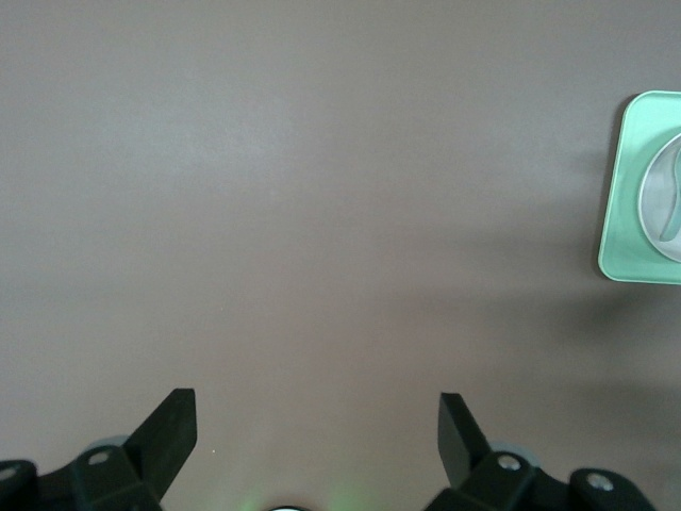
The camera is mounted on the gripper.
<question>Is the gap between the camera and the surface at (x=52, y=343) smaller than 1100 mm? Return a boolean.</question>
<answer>true</answer>
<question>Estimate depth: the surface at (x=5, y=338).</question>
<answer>638 mm</answer>
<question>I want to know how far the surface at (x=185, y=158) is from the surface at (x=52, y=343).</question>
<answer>363 mm</answer>
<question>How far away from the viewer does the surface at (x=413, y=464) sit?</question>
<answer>670 mm</answer>
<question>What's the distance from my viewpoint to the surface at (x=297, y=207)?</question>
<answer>599 mm</answer>
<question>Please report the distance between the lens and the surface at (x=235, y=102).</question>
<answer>574 mm</answer>
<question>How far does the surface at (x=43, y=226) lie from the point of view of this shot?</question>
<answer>607 mm</answer>
